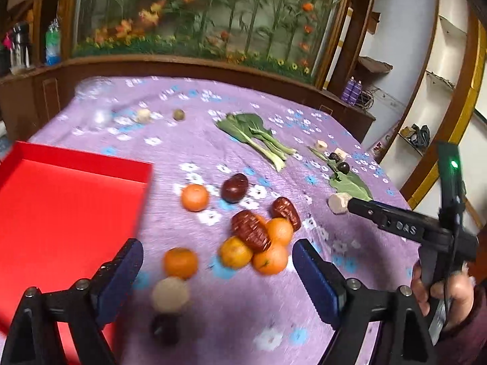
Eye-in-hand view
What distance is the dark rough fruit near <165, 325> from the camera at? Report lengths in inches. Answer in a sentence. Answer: From the lens, the dark rough fruit near <165, 325> is about 4.9 in away.
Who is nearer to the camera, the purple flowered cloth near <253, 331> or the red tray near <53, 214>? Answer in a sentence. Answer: Out of the purple flowered cloth near <253, 331> and the red tray near <53, 214>, closest to the camera is the purple flowered cloth.
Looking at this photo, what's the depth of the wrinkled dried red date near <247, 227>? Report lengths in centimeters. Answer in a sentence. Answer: The distance from the camera to the wrinkled dried red date near <247, 227> is 17.9 cm.
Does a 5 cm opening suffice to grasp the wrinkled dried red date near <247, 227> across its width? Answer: Yes
